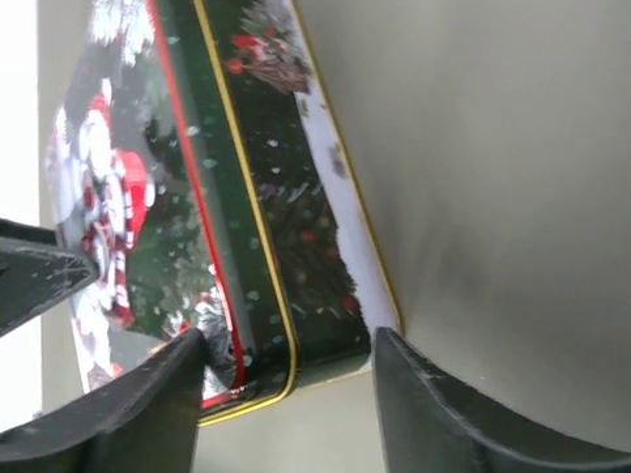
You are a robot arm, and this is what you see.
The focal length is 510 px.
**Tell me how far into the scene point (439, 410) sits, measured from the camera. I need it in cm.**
Approximately 8.6 centimetres.

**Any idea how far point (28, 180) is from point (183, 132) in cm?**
My estimate is 59.5 centimetres.

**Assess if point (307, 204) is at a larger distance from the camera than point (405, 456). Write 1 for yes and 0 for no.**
1

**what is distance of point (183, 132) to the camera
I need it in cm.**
Looks like 14.6 centimetres.

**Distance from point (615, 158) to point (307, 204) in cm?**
I get 7.9 centimetres.

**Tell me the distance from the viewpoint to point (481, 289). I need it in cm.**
I'd say 14.1 centimetres.

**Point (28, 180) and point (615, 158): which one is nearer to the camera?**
Point (615, 158).

